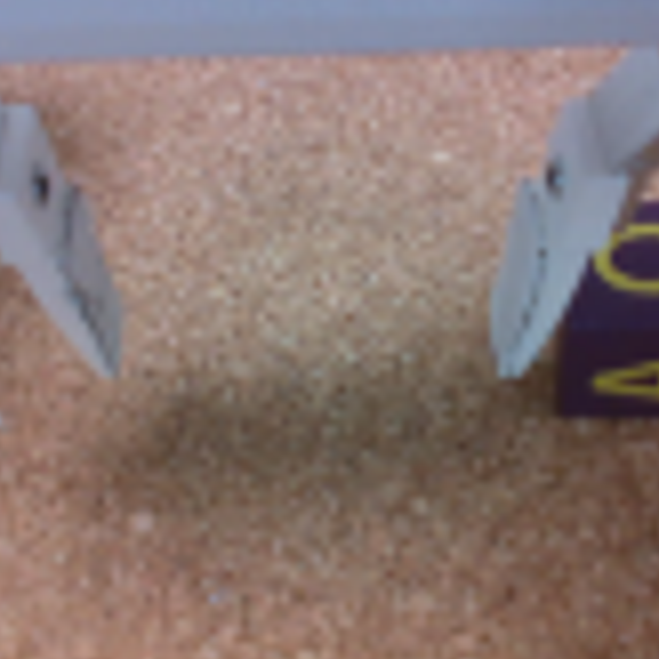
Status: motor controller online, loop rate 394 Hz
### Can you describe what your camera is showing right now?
I'm looking down at a speckled brown surface, with my two pale gripper fingers open on either side. A dark purple block with yellow markings is partly visible at the right edge, and a soft shadow falls on the surface below the fingers.

### Range to the purple block at 622,341 (metres)? Digits only.
0.17

### What's the z-distance of pixel 590,301 from the camera (metres)? Digits only.
0.17

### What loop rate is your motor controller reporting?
My motor controller is reporting a loop rate of 394 Hz.

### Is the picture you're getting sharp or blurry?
Quite blurry and low-resolution.

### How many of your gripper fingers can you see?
I can see two gripper fingers.

### Give the 3D distance separating the purple block at 622,341 and pixel 590,301. Answer in metres. Digits only.
0.01

